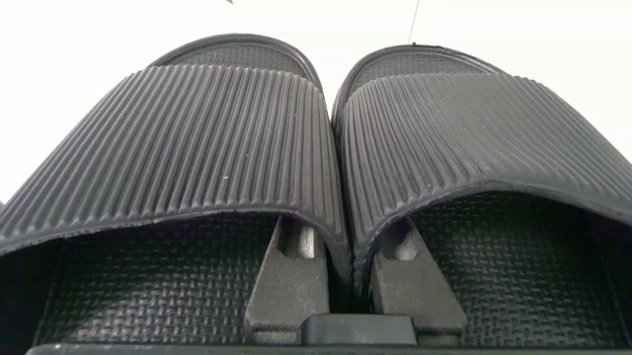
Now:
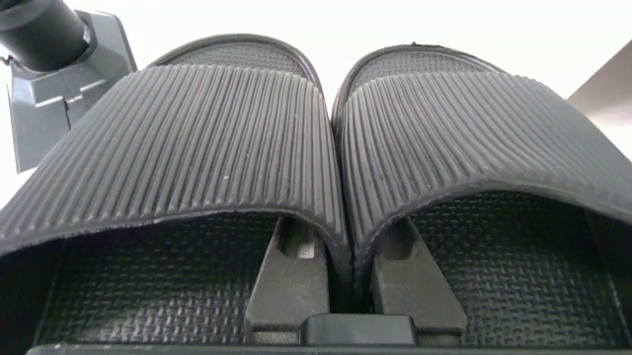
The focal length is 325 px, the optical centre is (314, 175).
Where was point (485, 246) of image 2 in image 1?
moved
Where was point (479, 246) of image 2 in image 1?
moved
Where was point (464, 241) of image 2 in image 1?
moved
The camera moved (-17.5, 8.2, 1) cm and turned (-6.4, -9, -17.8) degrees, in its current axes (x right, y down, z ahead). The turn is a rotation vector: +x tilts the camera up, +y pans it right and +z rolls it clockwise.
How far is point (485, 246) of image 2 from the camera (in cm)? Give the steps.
Match in image 1: it moved, so can't triangulate
Estimated depth ≈ 9.9 cm
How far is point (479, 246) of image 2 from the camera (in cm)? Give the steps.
Match in image 1: it moved, so can't triangulate
Estimated depth ≈ 9.9 cm
